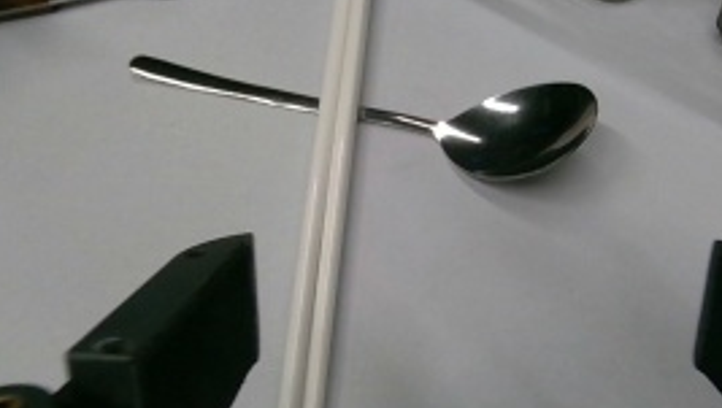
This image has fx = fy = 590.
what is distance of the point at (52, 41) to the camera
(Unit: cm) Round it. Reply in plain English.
28 centimetres, roughly.

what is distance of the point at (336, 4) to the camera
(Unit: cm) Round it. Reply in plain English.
25 centimetres, roughly.

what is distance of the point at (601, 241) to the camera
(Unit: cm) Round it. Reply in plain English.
15 centimetres, roughly.

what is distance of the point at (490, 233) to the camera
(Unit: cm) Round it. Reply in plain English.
16 centimetres, roughly.

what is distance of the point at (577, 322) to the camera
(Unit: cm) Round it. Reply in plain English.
14 centimetres, roughly.

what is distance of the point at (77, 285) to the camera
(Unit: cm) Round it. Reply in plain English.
19 centimetres, roughly.

